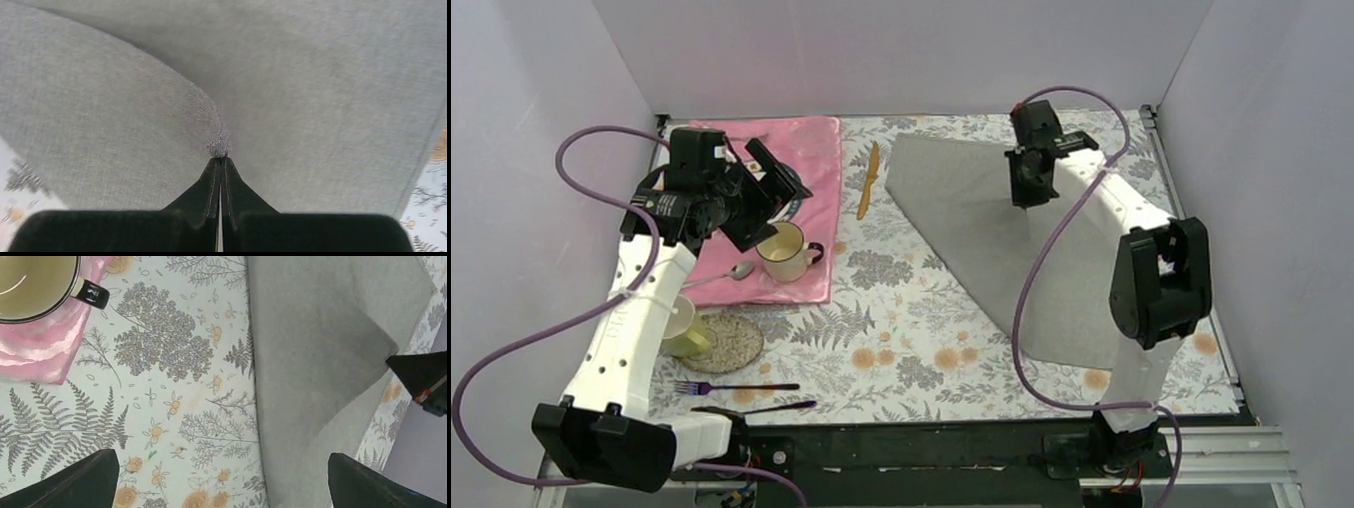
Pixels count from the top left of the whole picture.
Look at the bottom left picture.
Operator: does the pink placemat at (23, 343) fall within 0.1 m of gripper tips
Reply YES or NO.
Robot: NO
